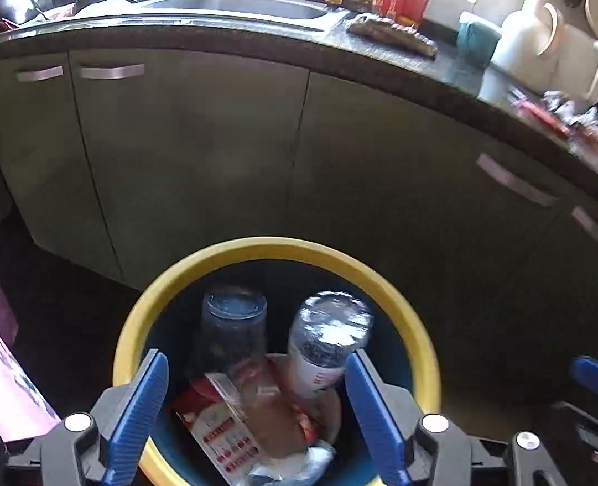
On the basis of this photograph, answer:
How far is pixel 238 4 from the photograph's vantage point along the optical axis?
2.163 feet

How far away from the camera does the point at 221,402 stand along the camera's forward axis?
0.269 metres

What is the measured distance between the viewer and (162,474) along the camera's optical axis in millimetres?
149

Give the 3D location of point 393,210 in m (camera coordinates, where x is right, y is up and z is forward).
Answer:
(0.140, 0.049, 0.489)

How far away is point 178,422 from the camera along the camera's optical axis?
0.278m

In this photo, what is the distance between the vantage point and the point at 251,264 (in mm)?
289

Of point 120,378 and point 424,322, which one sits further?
point 424,322

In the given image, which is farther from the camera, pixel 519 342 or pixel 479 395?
pixel 479 395

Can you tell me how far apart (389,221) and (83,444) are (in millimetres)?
491

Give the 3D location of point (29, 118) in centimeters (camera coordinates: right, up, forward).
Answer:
(-55.1, 28.2, 51.5)

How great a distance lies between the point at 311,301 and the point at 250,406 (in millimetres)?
112

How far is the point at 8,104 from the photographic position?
49.2 cm

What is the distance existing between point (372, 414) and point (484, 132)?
0.399m

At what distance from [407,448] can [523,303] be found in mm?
617

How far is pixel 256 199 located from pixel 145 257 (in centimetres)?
37.2

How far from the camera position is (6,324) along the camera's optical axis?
0.375 meters

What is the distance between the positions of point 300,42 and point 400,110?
0.144 m

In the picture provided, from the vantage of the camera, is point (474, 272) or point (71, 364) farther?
point (71, 364)

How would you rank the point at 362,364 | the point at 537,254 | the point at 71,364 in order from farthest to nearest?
the point at 71,364, the point at 537,254, the point at 362,364

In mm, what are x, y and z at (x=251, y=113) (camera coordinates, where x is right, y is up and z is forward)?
(-60, 177, 437)

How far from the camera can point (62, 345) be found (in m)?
0.735

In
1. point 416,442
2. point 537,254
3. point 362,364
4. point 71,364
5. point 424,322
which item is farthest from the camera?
point 71,364

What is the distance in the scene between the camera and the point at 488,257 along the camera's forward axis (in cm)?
49.6
